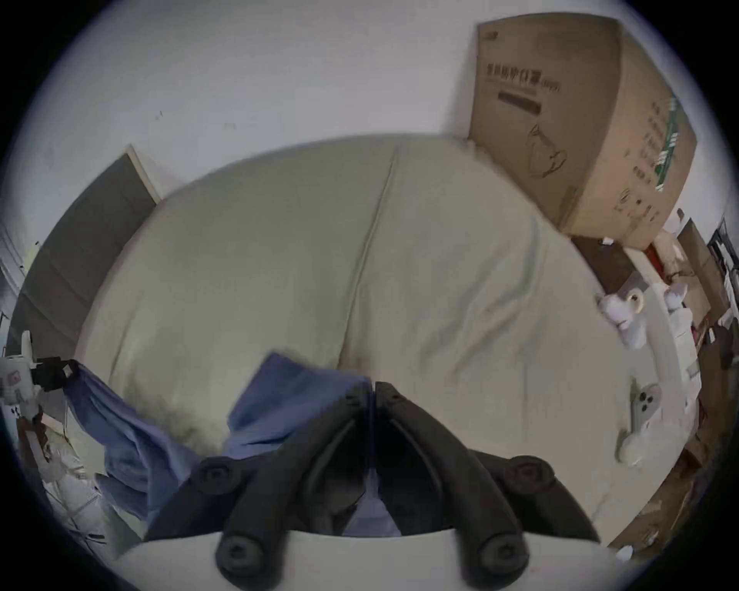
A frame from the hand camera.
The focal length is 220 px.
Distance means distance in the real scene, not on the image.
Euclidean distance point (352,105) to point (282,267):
67.7 cm
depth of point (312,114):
58.6 cm
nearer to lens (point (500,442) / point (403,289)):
point (500,442)
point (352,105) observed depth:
57.2 cm
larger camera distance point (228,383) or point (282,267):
point (282,267)
